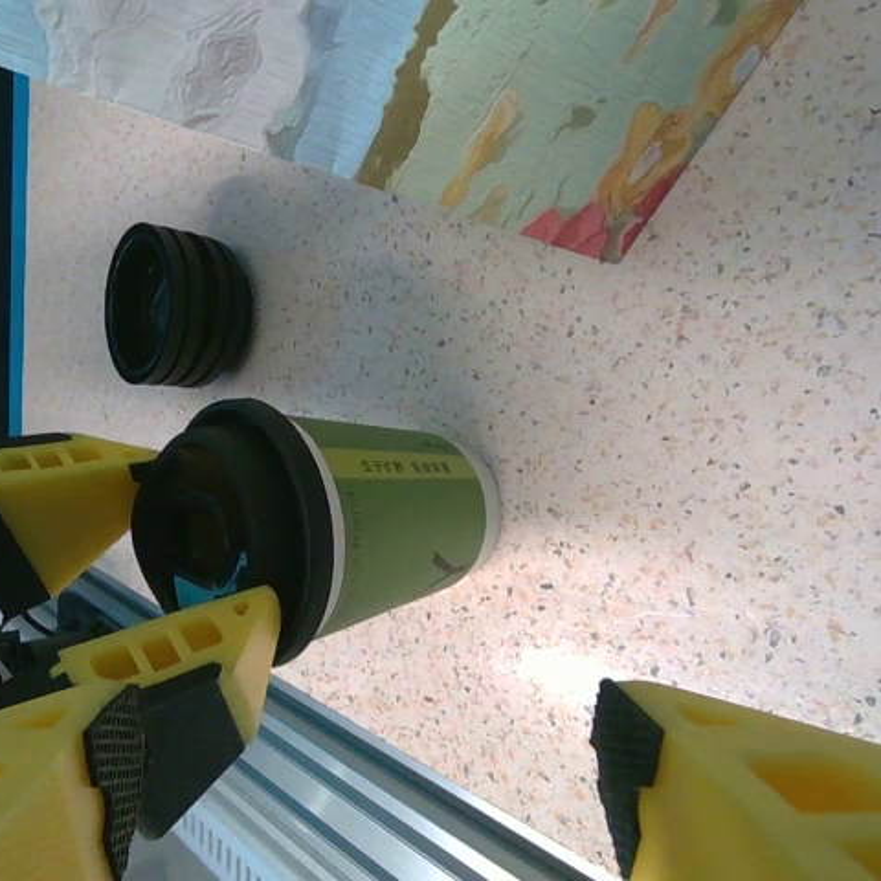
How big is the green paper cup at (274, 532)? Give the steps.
Real size ≈ 13.0 cm
Edges: (134, 506), (472, 569)
Size in the image = √((472 - 134)² + (569 - 506)²) = 344 px
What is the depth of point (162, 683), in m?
0.168
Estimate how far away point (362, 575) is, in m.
0.228
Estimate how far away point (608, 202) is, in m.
0.223
